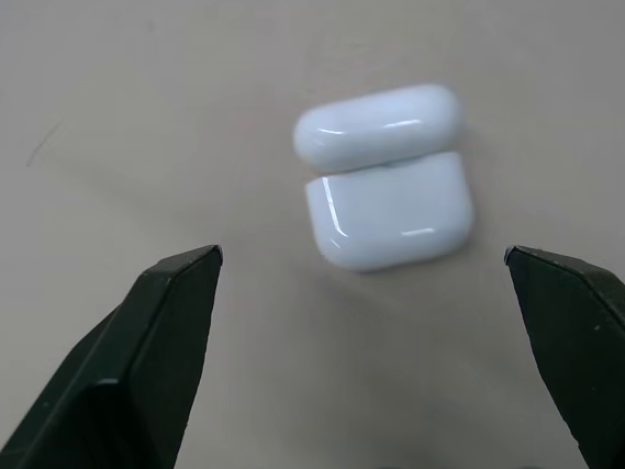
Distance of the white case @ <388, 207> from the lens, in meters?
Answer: Its depth is about 0.121 meters.
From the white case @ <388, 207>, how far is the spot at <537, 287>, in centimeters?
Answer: 4.6 centimeters or so.
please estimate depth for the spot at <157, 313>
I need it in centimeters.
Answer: Depth: 6.7 centimeters.
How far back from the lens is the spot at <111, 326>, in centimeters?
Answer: Depth: 6.4 centimeters.
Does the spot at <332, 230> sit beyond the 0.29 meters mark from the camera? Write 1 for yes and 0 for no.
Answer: 0
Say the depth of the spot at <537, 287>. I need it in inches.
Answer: Approximately 3.4 inches.
